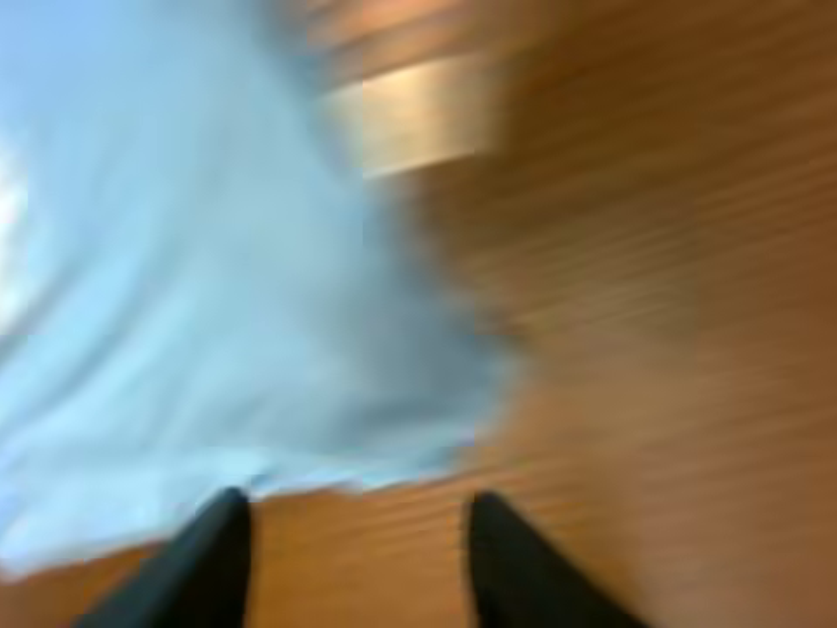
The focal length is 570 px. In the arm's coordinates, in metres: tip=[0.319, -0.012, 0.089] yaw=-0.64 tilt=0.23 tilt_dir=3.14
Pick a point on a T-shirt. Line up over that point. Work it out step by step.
T-shirt: at (119, 299)
Where the gripper would land: (418, 254)
Offset right in the image ≈ -0.112 m
Offset up in the image ≈ -0.029 m
Image right, in the arm's axes = (cos(yaw), sin(yaw)) = (cos(-0.64), sin(-0.64)) = (0.802, -0.597)
Image up, in the arm's axes = (-sin(yaw), cos(yaw)) = (0.597, 0.802)
Move = offset right × image right + offset up × image up = -0.112 × (0.802, -0.597) + (-0.029) × (0.597, 0.802) = (-0.107, 0.044) m
Target = tip + move = (0.319, -0.012) + (-0.107, 0.044) = (0.212, 0.032) m
Length of the move = √((-0.107)² + 0.044²) = 0.116 m
Lined up already (within 0.02 m)? 0.116 ≥ 0.02, so no
